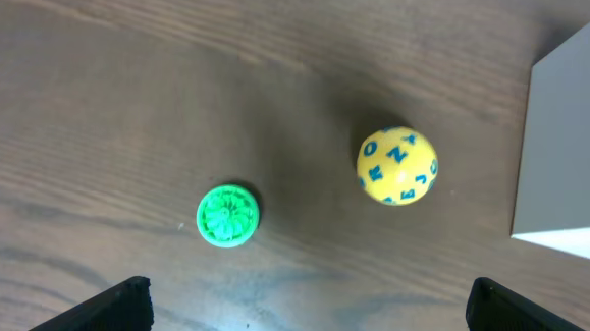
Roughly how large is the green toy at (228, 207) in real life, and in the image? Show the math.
Physical span: about 5.2 cm
Edges: (228, 184), (228, 246)
Span in pixels = 246 - 184 = 62 px
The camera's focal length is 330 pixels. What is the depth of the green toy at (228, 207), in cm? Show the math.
Depth = focal length * physical span / span in pixels = 330 * 5.2 / 62 = 27.7 cm
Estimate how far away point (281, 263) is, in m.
0.29
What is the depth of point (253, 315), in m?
0.28
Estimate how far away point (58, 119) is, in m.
0.31
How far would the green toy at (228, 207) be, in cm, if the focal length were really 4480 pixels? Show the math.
Depth = focal length * physical span / span in pixels = 4480 * 5.2 / 62 = 375.7 cm
